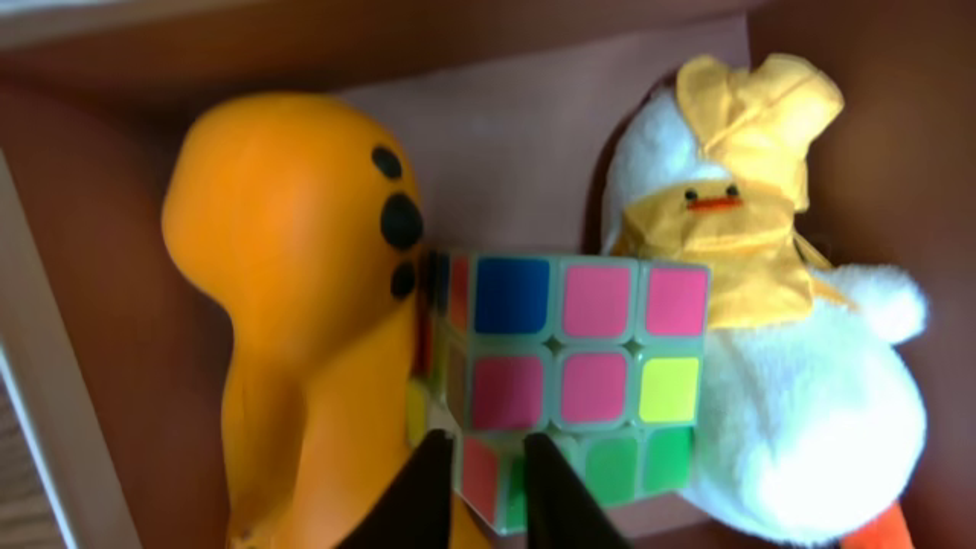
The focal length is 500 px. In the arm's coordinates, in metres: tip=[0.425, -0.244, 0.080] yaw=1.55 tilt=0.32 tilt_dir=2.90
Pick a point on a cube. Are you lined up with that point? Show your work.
Cube: at (595, 383)
Going straight down, the gripper lands at: (484, 444)
Error right in the picture ≈ 0.024 m
Error up in the picture ≈ 0.008 m
Picture right, in the arm's axes = (cos(yaw), sin(yaw)) = (cos(1.55), sin(1.55)) = (0.021, 1.000)
Picture up, in the arm's axes = (-sin(yaw), cos(yaw)) = (-1.000, 0.021)
Move = error right × picture right + error up × picture up = 0.024 × (0.021, 1.000) + 0.008 × (-1.000, 0.021) = (-0.007, 0.024) m
Target = tip + move = (0.425, -0.244) + (-0.007, 0.024) = (0.418, -0.220) m
Length of the move = √((-0.007)² + 0.024²) = 0.025 m
Lined up (within 0.02 m)? 0.025 ≥ 0.02, so no
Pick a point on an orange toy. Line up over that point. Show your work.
Orange toy: at (293, 223)
Going straight down, the gripper lands at: (484, 444)
Error right in the picture ≈ -0.042 m
Error up in the picture ≈ 0.042 m
Picture right, in the arm's axes = (cos(yaw), sin(yaw)) = (cos(1.55), sin(1.55)) = (0.021, 1.000)
Picture up, in the arm's axes = (-sin(yaw), cos(yaw)) = (-1.000, 0.021)
Move = error right × picture right + error up × picture up = -0.042 × (0.021, 1.000) + 0.042 × (-1.000, 0.021) = (-0.043, -0.041) m
Target = tip + move = (0.425, -0.244) + (-0.043, -0.041) = (0.382, -0.285) m
Length of the move = √((-0.043)² + (-0.041)²) = 0.059 m
Lined up before moving (within 0.02 m)? 0.059 ≥ 0.02, so no
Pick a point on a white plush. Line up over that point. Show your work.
White plush: at (812, 412)
Going straight down, the gripper lands at: (484, 444)
Error right in the picture ≈ 0.072 m
Error up in the picture ≈ 0.002 m
Picture right, in the arm's axes = (cos(yaw), sin(yaw)) = (cos(1.55), sin(1.55)) = (0.021, 1.000)
Picture up, in the arm's axes = (-sin(yaw), cos(yaw)) = (-1.000, 0.021)
Move = error right × picture right + error up × picture up = 0.072 × (0.021, 1.000) + 0.002 × (-1.000, 0.021) = (0.000, 0.072) m
Target = tip + move = (0.425, -0.244) + (0.000, 0.072) = (0.425, -0.172) m
Length of the move = √(0.000² + 0.072²) = 0.072 m
Lined up before moving (within 0.02 m)? 0.072 ≥ 0.02, so no
